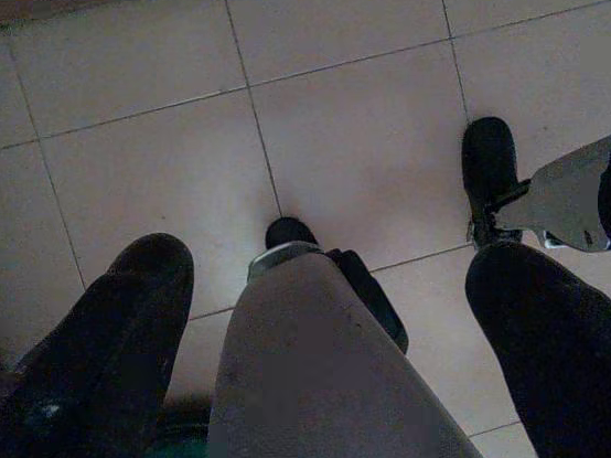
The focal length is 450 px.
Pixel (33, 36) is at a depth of 564mm.
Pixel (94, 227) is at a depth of 604mm.
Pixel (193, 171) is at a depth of 604mm.
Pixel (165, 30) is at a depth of 577mm.
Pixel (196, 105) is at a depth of 592mm.
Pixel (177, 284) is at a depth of 91mm.
